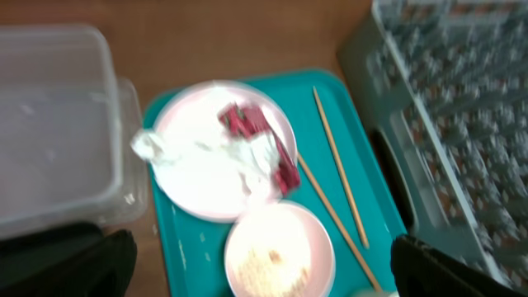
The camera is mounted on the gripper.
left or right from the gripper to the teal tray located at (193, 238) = left
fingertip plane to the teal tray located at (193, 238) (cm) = 17.0
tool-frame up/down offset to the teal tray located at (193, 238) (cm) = 16.4 down
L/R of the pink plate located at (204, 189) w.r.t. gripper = left
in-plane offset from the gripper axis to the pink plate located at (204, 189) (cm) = 7.6 to the left / 12.2 down
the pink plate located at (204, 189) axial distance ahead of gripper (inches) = 8.3
